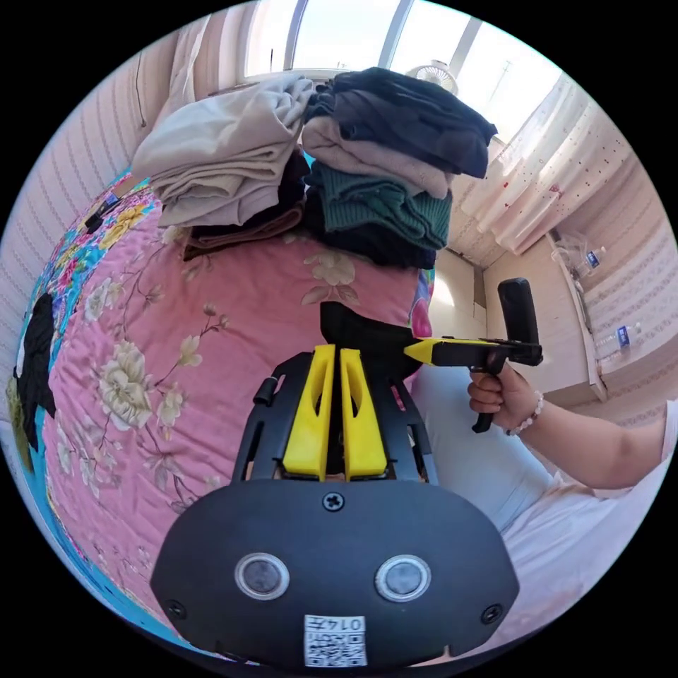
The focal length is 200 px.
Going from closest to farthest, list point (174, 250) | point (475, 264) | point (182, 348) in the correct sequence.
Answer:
1. point (182, 348)
2. point (174, 250)
3. point (475, 264)

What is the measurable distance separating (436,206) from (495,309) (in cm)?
138.2

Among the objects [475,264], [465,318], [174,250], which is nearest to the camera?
[174,250]

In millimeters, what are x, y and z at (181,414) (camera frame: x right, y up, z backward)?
(-278, -118, -266)

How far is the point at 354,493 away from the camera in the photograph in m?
0.05

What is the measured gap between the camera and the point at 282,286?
0.37 m

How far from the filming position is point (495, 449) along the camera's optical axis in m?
0.27

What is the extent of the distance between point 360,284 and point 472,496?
0.47 meters

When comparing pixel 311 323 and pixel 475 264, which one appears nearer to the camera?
pixel 311 323

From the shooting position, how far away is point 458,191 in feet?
3.38

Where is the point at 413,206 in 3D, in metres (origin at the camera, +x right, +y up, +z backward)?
(0.129, 0.250, -0.292)

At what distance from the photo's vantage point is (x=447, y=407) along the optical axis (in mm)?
337

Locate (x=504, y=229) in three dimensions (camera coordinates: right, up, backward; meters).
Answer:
(1.141, 0.812, -0.964)

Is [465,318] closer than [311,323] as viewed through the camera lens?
No

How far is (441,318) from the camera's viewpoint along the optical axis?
4.078 ft

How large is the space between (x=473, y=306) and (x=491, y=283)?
34.5 centimetres

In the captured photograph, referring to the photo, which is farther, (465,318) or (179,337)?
(465,318)

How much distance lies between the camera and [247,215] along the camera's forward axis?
31.6 centimetres

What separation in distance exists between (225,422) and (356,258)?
1.357 ft

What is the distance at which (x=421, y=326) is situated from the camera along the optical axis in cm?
42.0

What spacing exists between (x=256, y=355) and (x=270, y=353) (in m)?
0.02

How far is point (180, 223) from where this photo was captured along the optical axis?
0.27 meters

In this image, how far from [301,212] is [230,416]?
16.35 inches
